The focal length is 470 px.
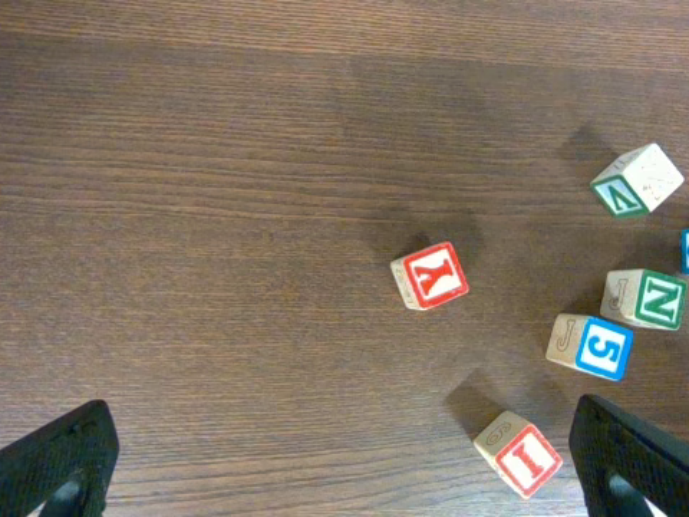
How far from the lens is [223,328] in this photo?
270 mm

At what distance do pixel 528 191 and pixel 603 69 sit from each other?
0.334ft

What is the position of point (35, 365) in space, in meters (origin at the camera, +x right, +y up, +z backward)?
(-0.172, -0.059, -0.257)

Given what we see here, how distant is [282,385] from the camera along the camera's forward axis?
0.271 metres

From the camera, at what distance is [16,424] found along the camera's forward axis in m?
0.254

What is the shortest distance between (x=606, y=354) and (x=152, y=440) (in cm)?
26.0

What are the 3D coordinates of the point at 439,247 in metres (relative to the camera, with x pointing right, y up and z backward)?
(0.052, 0.006, -0.253)

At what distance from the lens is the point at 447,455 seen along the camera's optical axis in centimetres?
27.7

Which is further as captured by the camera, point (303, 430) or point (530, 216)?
point (530, 216)

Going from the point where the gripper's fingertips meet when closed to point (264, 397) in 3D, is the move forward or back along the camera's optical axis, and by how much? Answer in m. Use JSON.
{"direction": "forward", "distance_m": 0.174}

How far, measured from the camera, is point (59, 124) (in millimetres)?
269

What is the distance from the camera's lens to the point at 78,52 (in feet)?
0.898

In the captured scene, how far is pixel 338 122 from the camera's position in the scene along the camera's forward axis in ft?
0.941

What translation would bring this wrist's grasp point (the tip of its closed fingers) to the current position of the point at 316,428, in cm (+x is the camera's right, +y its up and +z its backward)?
(-1.6, -6.5, -17.5)

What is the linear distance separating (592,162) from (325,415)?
0.769 ft

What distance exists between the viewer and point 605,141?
0.305 metres

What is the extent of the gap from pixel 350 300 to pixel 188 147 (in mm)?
132

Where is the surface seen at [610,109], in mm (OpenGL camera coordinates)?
(178, 99, -307)

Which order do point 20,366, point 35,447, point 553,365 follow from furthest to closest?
point 553,365
point 20,366
point 35,447

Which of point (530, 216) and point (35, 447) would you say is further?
point (530, 216)

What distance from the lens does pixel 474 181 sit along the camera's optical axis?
0.293 meters

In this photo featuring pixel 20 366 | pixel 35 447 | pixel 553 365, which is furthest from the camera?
pixel 553 365

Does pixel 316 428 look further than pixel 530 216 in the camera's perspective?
No

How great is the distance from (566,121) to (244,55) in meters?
0.210

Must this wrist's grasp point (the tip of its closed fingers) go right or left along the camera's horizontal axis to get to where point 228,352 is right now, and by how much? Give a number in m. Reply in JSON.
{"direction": "left", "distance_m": 0.066}

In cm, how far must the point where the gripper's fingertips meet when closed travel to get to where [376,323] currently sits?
18.5

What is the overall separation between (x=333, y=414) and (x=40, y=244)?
19.3 cm
